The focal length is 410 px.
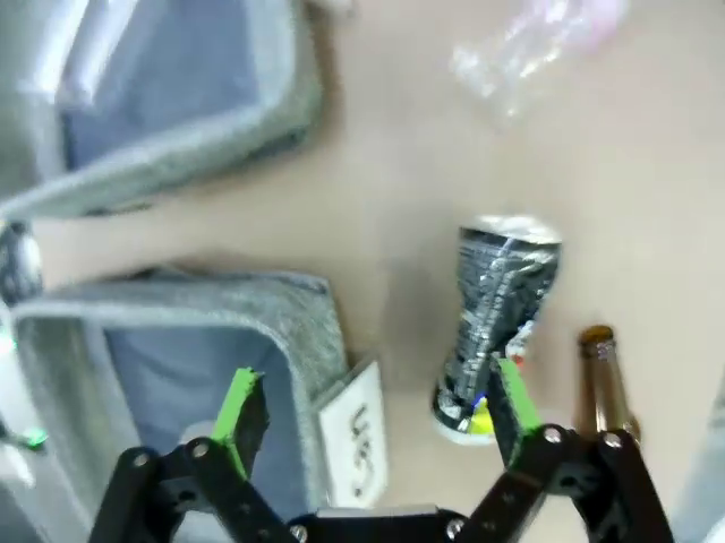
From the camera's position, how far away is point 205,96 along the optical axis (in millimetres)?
237

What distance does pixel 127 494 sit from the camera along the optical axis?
2.97 inches

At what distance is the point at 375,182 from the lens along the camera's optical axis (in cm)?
24.5

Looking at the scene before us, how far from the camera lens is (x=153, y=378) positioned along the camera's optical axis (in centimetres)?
29.5

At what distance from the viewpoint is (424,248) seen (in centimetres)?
25.3

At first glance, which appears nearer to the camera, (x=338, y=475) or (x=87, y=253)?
(x=338, y=475)

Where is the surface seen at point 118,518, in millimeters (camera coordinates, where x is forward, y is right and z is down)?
(68, -54, 53)

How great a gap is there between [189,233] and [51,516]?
26.03 inches

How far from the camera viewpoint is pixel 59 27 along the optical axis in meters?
0.22

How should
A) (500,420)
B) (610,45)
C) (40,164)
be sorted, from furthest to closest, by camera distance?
1. (40,164)
2. (610,45)
3. (500,420)

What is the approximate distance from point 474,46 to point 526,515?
9.56 inches

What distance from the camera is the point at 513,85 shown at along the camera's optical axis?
0.22 metres

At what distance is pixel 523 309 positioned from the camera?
0.20 m

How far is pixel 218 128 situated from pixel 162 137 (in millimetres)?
123

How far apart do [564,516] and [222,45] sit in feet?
1.55

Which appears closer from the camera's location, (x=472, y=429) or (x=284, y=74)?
(x=284, y=74)

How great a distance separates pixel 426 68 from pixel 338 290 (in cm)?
15.1

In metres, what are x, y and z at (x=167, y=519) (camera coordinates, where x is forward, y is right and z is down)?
(0.088, -0.052, 0.064)

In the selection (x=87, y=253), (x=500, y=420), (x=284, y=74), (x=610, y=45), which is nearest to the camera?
(x=500, y=420)

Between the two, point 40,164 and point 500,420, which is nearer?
point 500,420

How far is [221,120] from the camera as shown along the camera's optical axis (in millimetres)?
154

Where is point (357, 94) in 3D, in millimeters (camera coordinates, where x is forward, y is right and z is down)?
(233, -4, -112)

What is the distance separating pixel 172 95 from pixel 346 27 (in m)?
0.12
